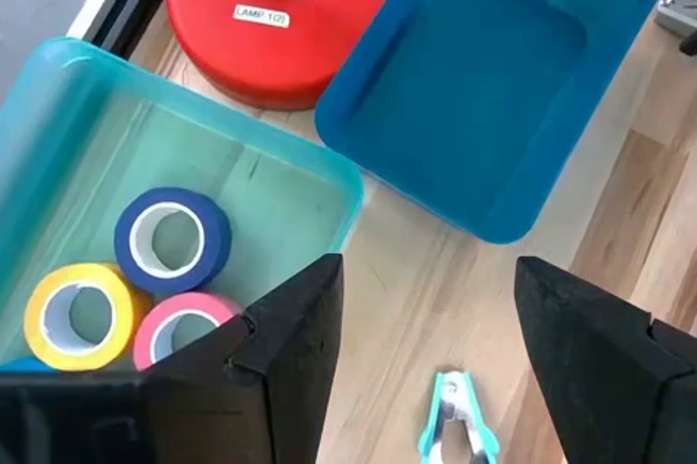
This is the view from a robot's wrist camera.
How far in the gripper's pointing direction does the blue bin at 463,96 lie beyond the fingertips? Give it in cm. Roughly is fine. Approximately 23 centimeters.
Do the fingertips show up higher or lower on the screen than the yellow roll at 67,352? In the picture, the fingertips appear higher than the yellow roll at 67,352.
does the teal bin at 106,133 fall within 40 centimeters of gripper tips Yes
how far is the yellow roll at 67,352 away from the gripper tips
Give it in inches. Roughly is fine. Roughly 10 inches.
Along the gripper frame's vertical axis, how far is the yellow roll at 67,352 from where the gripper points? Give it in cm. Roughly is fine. Move the gripper 11 centimeters down.
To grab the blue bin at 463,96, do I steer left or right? It's right for the blue bin at 463,96.
